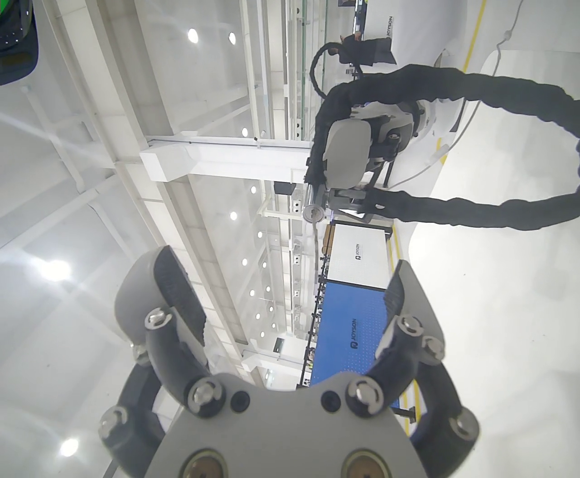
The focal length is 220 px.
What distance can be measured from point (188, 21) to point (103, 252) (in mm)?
4520

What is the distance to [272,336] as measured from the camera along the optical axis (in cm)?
737.0

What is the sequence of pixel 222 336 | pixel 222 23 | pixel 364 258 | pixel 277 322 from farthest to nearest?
1. pixel 277 322
2. pixel 222 336
3. pixel 222 23
4. pixel 364 258

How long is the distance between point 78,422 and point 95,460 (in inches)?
37.72

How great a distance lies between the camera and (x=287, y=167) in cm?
421.3

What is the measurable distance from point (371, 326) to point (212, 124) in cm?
507.8

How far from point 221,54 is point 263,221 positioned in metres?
4.120

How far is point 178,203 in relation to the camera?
514.9 centimetres

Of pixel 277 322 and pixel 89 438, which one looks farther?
pixel 277 322

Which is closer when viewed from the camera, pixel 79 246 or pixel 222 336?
pixel 79 246

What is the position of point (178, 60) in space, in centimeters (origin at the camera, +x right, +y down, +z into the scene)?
(-201.7, -350.4, 377.7)

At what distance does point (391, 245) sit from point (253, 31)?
5.002 meters

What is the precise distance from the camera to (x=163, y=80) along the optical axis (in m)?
3.788

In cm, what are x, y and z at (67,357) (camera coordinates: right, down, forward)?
(-379.2, 185.8, 342.0)

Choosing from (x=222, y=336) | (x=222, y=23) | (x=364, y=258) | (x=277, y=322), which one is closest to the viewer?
(x=364, y=258)

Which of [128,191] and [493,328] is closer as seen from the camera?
[493,328]

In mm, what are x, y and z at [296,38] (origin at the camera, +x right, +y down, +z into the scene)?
(199, -4757, 4610)

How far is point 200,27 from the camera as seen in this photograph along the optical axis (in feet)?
12.253

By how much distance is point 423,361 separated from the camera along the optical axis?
7.7 cm

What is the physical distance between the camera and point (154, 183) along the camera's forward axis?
14.400ft

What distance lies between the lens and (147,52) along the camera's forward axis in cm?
347.5

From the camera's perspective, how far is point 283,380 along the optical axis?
685.8cm

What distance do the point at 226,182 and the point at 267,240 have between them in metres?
2.358
